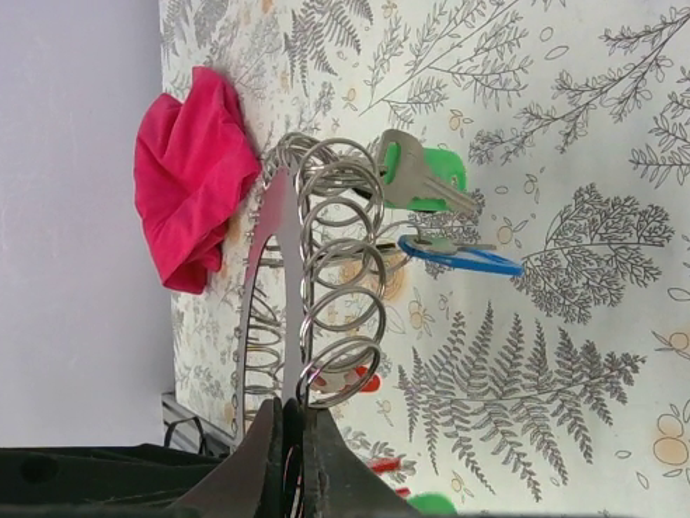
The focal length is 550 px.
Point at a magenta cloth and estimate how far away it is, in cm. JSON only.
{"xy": [197, 169], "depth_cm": 56.5}
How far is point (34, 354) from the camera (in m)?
0.785
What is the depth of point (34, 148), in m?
0.759
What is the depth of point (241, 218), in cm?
55.9
